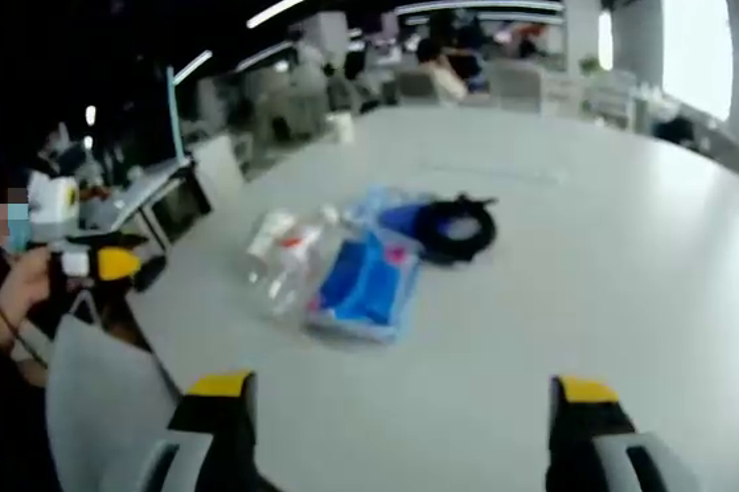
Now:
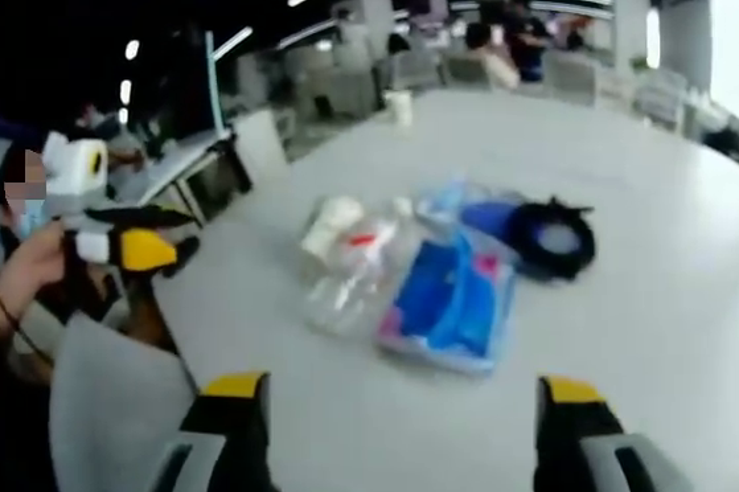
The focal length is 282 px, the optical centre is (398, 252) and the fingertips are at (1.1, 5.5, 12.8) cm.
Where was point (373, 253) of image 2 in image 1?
[300, 252]
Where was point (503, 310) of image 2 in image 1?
[405, 289]
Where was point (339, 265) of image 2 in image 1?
[274, 263]
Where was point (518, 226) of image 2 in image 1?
[425, 222]
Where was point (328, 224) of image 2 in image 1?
[268, 232]
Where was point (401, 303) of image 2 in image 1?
[324, 290]
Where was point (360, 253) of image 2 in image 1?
[290, 253]
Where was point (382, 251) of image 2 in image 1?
[308, 250]
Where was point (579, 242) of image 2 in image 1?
[480, 230]
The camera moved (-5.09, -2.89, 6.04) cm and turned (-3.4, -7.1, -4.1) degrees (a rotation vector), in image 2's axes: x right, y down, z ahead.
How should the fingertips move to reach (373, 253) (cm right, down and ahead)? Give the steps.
Same point in image 1: (300, 252)
Lens distortion: too large to triangulate
Depth: about 27.1 cm
Right of the camera = (x - centre x) * depth / focal length = (373 - 398) * 27.1 / 282 = -2.4 cm
Down from the camera = (y - centre y) * depth / focal length = (253 - 252) * 27.1 / 282 = 0.1 cm
Offset = (right, down, depth) - fingertips = (-2.4, 0.1, 27.1) - (1.1, 5.5, 12.8) = (-3.5, -5.4, 14.3) cm
Between the fingers? no
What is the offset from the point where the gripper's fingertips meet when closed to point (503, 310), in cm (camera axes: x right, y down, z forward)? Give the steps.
Same point in image 1: (405, 289)
Lens distortion: too large to triangulate
Depth: about 23.9 cm
Right of the camera: about 9.5 cm
Down from the camera: about 5.2 cm
Offset = (right, down, depth) - fingertips = (9.5, 5.2, 23.9) - (1.1, 5.5, 12.8) = (8.4, -0.3, 11.1) cm
Between the fingers? no
